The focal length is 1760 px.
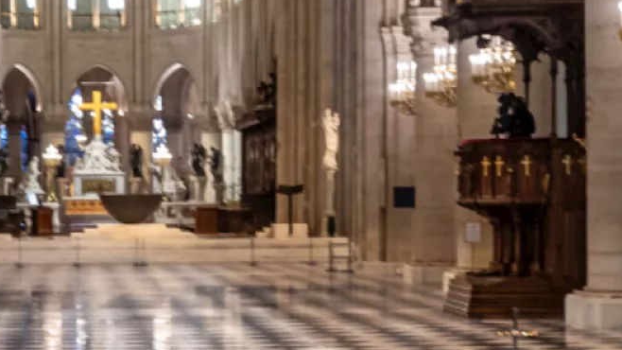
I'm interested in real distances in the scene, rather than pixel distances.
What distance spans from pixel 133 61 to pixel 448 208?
146ft

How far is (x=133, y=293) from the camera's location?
27.7m

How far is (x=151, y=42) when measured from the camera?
2867 inches

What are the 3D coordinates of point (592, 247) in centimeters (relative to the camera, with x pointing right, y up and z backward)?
(317, -82, -2009)

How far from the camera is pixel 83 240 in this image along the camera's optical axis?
4210 cm

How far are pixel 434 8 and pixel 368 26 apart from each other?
16.0 feet

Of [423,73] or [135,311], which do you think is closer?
[135,311]

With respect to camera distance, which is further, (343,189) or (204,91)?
(204,91)

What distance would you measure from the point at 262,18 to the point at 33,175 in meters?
11.0

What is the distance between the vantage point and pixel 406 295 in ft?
88.4

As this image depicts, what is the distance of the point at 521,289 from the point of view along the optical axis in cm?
2212

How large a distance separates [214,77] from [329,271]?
3588 cm

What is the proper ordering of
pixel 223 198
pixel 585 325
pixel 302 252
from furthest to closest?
pixel 223 198 > pixel 302 252 > pixel 585 325

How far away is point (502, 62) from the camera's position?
81.2ft

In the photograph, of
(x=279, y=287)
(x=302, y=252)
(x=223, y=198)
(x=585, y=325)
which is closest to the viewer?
(x=585, y=325)

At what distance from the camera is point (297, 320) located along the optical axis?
71.4 feet

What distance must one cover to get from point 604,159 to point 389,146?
13.6m

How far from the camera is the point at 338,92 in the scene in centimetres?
4155

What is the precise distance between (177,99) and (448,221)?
46.7m

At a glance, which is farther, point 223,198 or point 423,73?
point 223,198

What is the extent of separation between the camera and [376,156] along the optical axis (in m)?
34.4

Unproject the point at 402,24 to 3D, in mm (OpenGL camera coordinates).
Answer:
(1627, 2692, -31524)

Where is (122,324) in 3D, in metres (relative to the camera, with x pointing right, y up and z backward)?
(-2.26, -1.80, -21.09)
